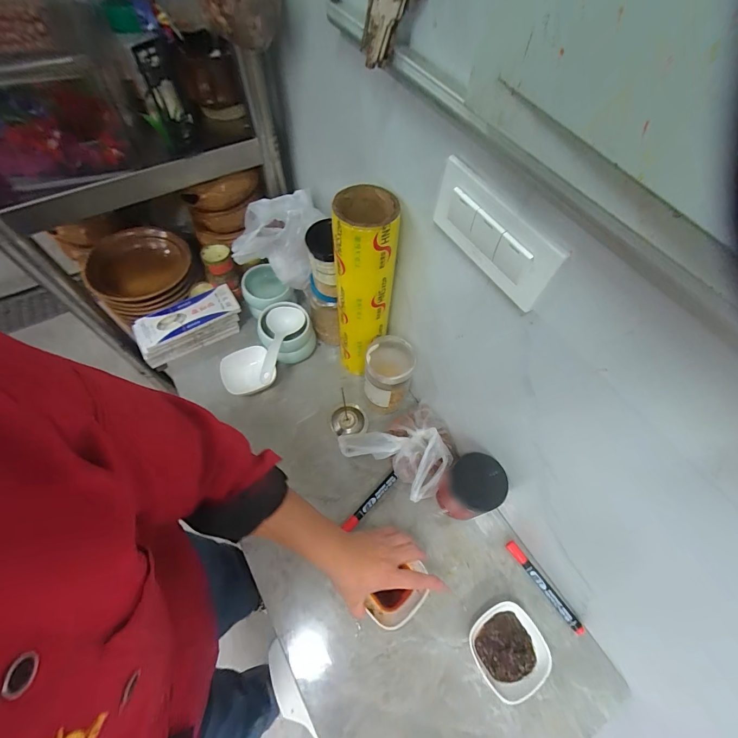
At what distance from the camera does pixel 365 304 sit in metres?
0.54

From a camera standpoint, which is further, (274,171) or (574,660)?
(274,171)

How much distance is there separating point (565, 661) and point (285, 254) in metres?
0.78

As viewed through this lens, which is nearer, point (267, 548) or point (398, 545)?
point (398, 545)

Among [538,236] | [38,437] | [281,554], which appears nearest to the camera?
[38,437]

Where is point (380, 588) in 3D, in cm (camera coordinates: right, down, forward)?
(1.5, 29.0, 46.8)

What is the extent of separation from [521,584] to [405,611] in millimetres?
201

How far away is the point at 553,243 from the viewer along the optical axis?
11.31 inches

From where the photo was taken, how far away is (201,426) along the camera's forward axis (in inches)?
14.43

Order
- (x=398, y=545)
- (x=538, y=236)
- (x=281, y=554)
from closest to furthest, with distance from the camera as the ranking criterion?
(x=538, y=236) < (x=398, y=545) < (x=281, y=554)

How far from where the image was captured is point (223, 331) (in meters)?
0.75

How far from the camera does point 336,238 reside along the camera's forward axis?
1.470 feet

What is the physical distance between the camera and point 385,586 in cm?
46.9

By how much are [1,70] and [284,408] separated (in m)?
0.58

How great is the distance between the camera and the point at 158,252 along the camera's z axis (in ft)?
2.72

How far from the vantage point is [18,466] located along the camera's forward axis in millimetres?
163

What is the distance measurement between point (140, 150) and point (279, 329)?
1.169ft

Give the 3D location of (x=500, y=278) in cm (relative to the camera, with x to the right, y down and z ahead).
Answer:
(13.0, -9.0, 35.2)

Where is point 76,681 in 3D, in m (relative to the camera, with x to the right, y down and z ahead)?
(-0.144, 0.154, 0.175)

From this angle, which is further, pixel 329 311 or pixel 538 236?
pixel 329 311

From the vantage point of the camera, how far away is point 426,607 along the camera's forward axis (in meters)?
0.54

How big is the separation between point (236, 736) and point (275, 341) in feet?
2.34

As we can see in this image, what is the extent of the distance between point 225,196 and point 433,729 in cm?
89.2
